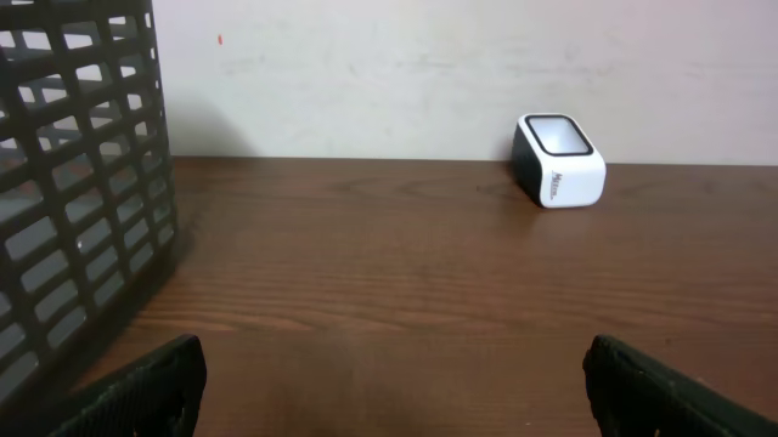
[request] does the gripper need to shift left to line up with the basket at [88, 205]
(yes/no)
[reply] yes
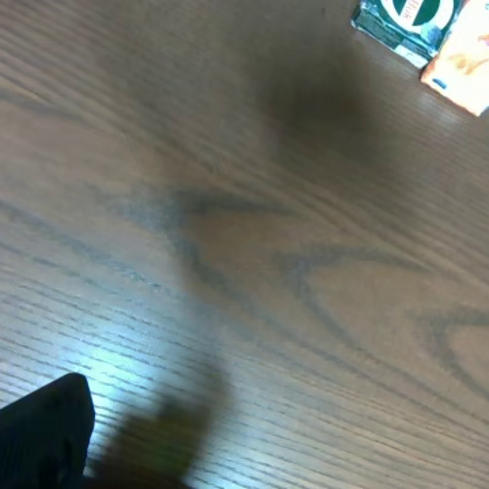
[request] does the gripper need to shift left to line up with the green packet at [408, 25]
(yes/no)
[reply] no
